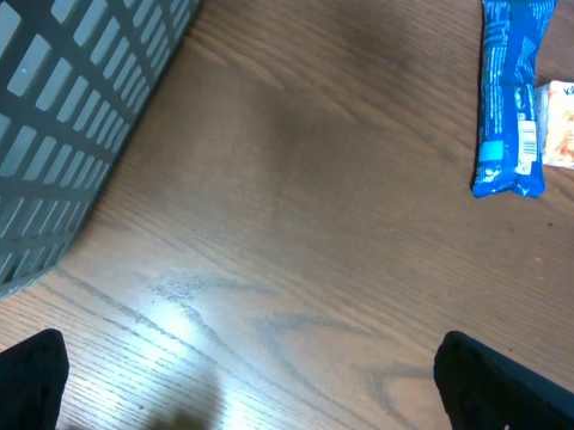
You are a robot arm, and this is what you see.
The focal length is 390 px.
Is the blue packet rightward of where the gripper currently is? Reply YES or NO.
=> YES
Tell me the distance from the viewpoint to the blue packet. Measure in centimeters. Digits only.
=> 34.5
